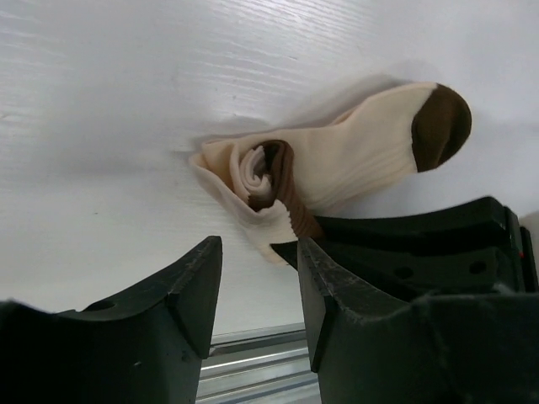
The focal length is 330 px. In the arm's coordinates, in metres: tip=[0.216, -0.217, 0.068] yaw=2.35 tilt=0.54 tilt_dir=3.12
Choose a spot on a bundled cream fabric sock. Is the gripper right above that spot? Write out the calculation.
Bundled cream fabric sock: pixel (275, 178)
Where the gripper would land: (237, 210)
Error right in the picture ≈ 0.022 m
Error up in the picture ≈ 0.015 m
Picture right, in the arm's axes = (cos(yaw), sin(yaw)) = (cos(2.35), sin(2.35)) = (-0.703, 0.711)
Picture up, in the arm's axes = (-sin(yaw), cos(yaw)) = (-0.711, -0.703)
Move = error right · picture right + error up · picture up = 0.022 · (-0.703, 0.711) + 0.015 · (-0.711, -0.703) = (-0.026, 0.005) m
Target = tip + move = (0.216, -0.217) + (-0.026, 0.005) = (0.190, -0.212) m
Length of the move = √((-0.026)² + 0.005²) = 0.026 m
Lined up (within 0.02 m)? 0.026 ≥ 0.02, so no
